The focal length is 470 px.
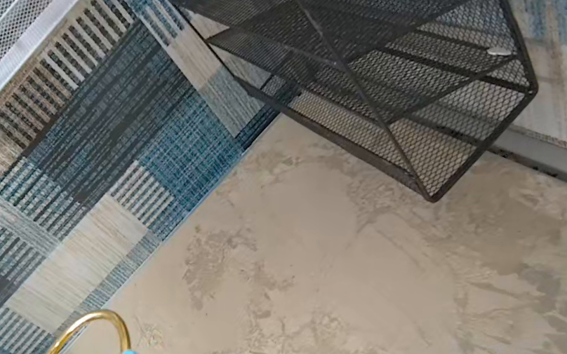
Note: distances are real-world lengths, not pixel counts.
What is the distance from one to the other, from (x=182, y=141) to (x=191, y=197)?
103 mm

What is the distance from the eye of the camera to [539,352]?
432mm

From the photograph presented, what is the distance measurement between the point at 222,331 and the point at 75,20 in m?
0.44

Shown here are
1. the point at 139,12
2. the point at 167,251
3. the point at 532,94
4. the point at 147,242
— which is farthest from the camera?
the point at 147,242

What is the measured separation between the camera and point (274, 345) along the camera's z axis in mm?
541

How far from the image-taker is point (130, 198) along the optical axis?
0.76 meters

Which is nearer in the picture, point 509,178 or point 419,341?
point 419,341

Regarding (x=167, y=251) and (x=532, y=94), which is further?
(x=167, y=251)

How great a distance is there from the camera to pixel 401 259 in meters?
0.54

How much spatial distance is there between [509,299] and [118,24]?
1.818 ft

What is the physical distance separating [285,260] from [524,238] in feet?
0.79

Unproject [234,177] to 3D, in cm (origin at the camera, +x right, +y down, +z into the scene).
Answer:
(-8.1, 0.1, 75.0)

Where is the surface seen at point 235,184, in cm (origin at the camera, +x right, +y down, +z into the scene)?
(-7.9, 1.1, 73.9)

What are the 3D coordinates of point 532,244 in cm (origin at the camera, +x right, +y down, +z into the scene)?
(20.8, 6.0, 48.8)

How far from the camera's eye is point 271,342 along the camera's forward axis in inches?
21.40

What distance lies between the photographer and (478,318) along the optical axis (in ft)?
1.53

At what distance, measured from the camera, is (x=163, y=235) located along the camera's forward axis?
827 mm

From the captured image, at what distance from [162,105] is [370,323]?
43.4 cm

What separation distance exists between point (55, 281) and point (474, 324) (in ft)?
2.01

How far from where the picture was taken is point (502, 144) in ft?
1.90

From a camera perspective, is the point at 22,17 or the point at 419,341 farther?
the point at 22,17

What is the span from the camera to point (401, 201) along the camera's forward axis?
58.0 cm

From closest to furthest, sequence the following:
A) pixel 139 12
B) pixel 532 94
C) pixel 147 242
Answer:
pixel 532 94 → pixel 139 12 → pixel 147 242
